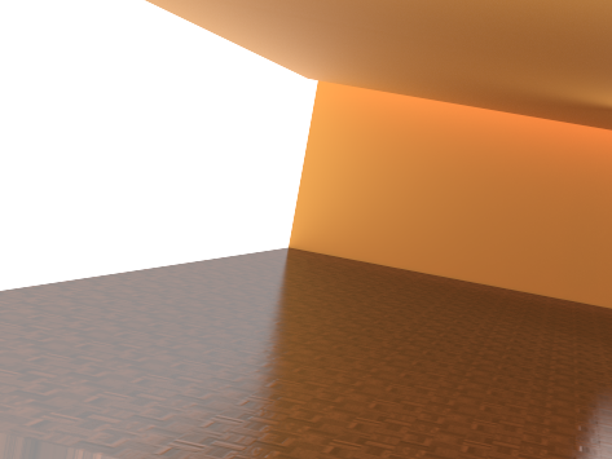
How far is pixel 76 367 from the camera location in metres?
4.49

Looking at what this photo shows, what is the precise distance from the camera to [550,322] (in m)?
8.91

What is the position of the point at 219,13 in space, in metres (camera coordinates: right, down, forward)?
(-0.52, -1.32, 7.05)

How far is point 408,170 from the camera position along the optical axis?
11594 mm

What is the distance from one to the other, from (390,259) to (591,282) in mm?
2042

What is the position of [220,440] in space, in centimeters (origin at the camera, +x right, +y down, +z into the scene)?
(-27, 67, 374)

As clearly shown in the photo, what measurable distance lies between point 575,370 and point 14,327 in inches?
125

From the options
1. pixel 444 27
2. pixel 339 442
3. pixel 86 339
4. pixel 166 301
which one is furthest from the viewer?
pixel 166 301

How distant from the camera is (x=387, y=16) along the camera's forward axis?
5734 mm

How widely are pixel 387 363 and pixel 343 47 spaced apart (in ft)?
8.92

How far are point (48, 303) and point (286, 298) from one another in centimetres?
214

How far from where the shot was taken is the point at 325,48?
799 cm

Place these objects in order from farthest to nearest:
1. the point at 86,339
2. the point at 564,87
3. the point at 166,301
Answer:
1. the point at 564,87
2. the point at 166,301
3. the point at 86,339

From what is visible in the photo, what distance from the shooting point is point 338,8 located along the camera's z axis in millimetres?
5792

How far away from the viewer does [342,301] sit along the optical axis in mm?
7988

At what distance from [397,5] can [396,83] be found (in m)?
4.60

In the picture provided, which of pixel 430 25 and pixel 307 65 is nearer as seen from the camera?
pixel 430 25

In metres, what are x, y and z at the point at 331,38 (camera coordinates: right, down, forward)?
(0.16, -1.21, 7.24)

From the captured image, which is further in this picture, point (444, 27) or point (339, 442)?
point (444, 27)

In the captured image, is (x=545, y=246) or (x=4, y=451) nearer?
(x=4, y=451)

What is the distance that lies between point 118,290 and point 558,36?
296 cm

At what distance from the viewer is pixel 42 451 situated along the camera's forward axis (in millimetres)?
3413

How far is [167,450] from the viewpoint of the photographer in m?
3.53
